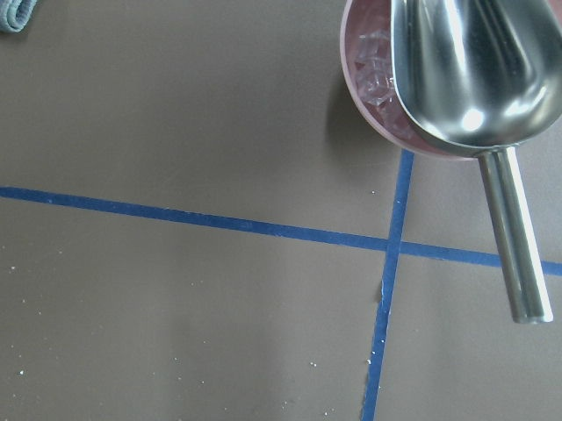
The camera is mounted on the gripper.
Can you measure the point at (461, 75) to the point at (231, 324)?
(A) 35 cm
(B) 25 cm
(B)
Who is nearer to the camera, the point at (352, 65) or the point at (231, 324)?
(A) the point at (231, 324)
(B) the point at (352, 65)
(B)
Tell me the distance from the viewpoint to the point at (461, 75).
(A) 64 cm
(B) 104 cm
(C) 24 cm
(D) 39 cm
(C)
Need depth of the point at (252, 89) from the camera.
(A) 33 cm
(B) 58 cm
(A)
